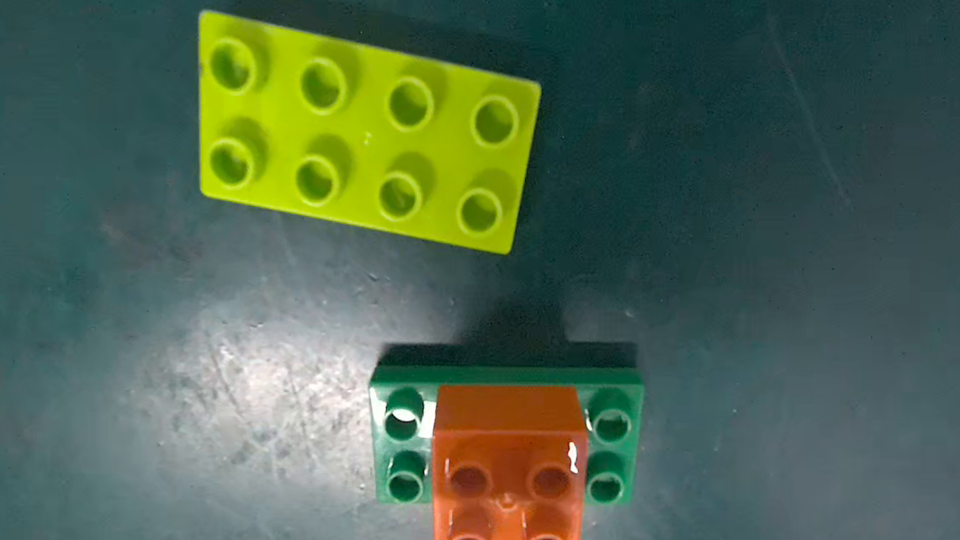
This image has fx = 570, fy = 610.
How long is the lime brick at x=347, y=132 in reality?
0.064 m
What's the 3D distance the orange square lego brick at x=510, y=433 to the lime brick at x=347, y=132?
0.065 m
